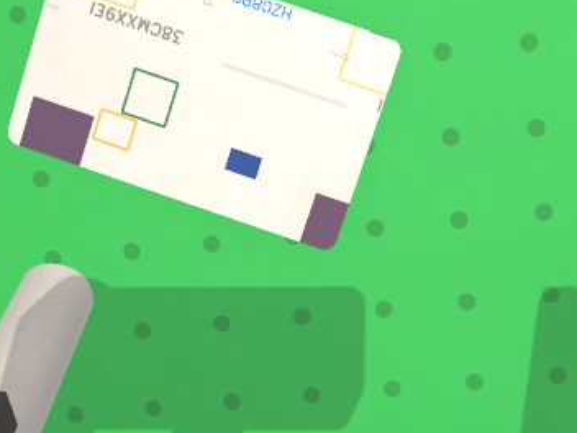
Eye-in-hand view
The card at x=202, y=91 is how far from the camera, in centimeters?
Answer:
around 18 centimeters
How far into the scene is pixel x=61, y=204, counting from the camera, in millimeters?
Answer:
around 192 millimeters
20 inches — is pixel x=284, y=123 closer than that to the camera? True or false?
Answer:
true
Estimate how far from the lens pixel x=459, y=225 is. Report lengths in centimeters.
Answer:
around 18 centimeters
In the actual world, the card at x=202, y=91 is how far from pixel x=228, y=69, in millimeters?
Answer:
around 8 millimeters
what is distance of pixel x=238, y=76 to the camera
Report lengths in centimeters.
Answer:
around 18 centimeters
